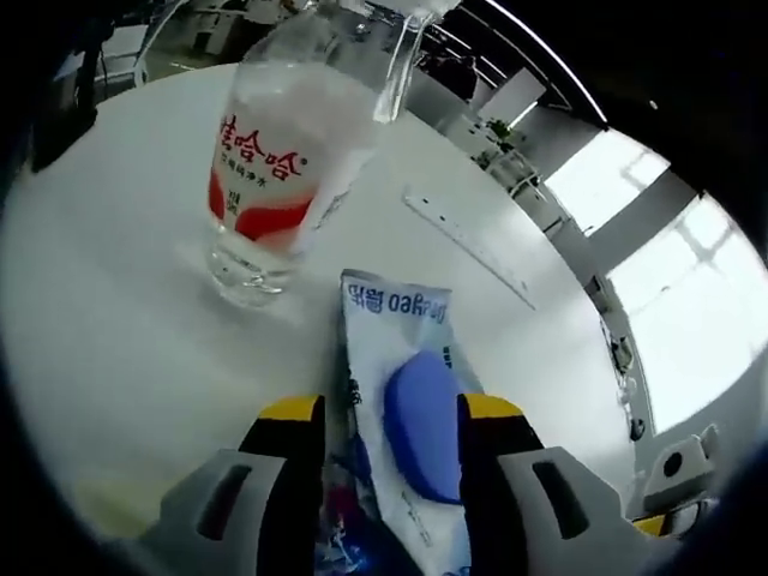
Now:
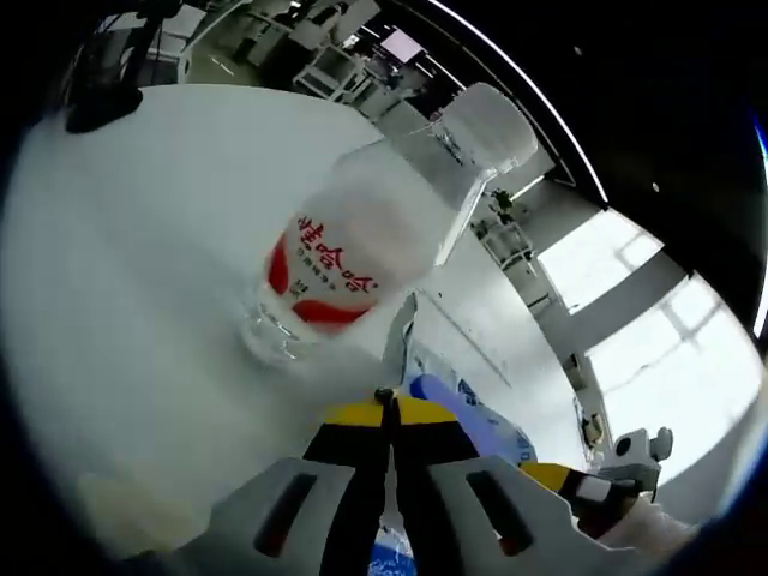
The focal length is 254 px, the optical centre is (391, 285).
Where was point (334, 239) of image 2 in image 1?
[246, 124]
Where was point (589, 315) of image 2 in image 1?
[605, 236]
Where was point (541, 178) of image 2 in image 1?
[535, 104]
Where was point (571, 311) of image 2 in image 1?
[587, 233]
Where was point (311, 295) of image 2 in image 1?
[245, 203]
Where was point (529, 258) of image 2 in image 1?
[536, 184]
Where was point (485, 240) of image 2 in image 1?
[489, 171]
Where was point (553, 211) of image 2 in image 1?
[553, 136]
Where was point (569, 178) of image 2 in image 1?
[563, 101]
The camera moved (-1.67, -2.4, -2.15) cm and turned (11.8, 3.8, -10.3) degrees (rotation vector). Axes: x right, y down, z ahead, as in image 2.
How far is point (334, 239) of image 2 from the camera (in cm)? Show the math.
Same point in image 1: (246, 124)
Lens distortion: too large to triangulate
Depth by eye ≈ 7.7 cm
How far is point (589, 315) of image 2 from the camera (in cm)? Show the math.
Same point in image 1: (605, 236)
Lens distortion: too large to triangulate
Depth by eye ≈ 236.2 cm
